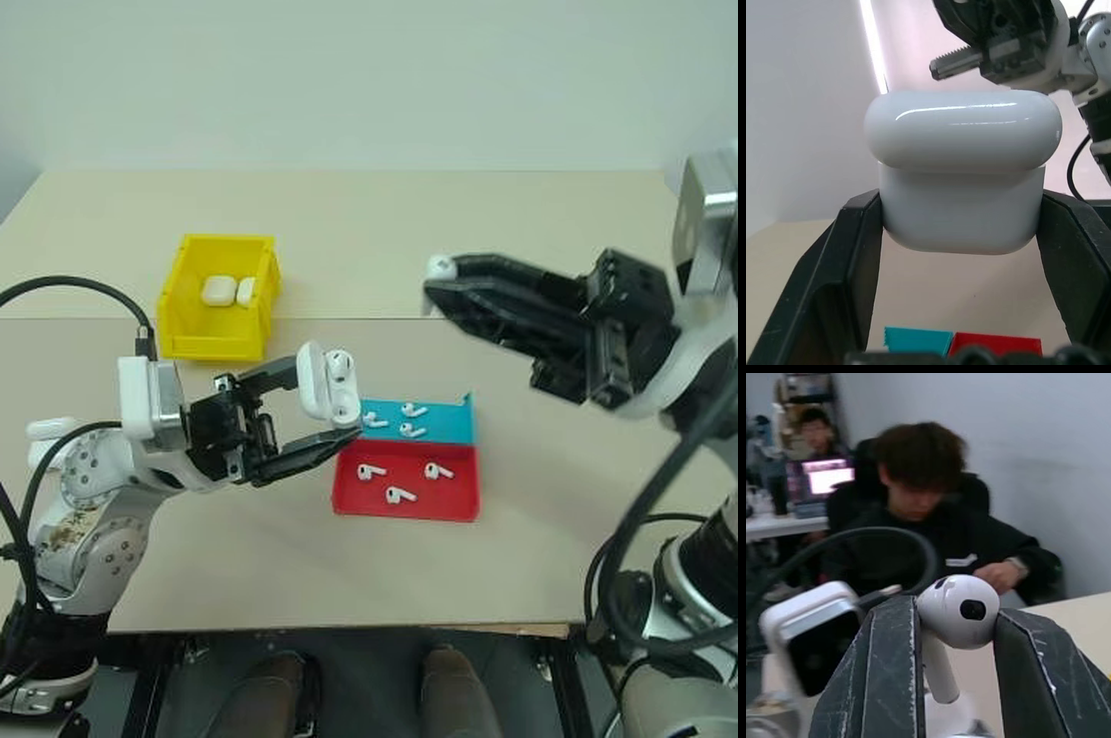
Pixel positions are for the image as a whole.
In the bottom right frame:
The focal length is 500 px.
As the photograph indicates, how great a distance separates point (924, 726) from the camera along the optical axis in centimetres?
6.1

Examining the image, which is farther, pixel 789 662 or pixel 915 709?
pixel 789 662

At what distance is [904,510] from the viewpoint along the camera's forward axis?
1273 mm

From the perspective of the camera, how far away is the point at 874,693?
65 mm

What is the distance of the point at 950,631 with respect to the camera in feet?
0.319

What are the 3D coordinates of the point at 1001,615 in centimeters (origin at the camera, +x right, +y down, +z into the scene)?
(1.4, 1.1, 9.5)

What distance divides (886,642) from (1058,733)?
0.094ft

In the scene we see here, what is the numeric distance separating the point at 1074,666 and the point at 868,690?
0.030 meters

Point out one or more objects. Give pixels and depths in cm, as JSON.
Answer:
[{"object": "single earbud", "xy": [955, 617], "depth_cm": 9.6}]

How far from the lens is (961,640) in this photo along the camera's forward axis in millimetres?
98

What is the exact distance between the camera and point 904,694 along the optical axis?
0.064 meters

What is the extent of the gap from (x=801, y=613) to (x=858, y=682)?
0.182 metres

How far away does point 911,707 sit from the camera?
6.2 cm

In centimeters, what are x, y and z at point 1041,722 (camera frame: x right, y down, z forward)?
(1.6, 2.3, 6.7)

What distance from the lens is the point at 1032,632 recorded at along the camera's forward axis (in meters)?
0.080
